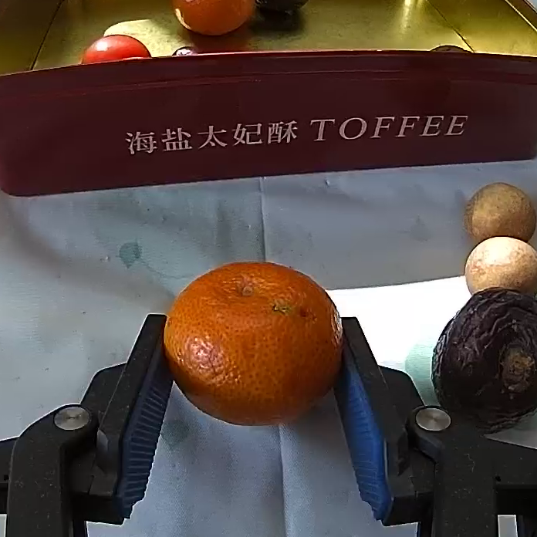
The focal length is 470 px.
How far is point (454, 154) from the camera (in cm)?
17.5
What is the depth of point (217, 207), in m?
0.161
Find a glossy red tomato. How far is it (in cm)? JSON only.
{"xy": [116, 45], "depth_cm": 18.1}
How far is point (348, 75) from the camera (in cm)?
14.2
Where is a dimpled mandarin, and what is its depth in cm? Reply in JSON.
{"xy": [254, 335], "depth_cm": 9.5}
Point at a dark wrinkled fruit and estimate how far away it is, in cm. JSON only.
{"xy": [498, 359], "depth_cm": 10.3}
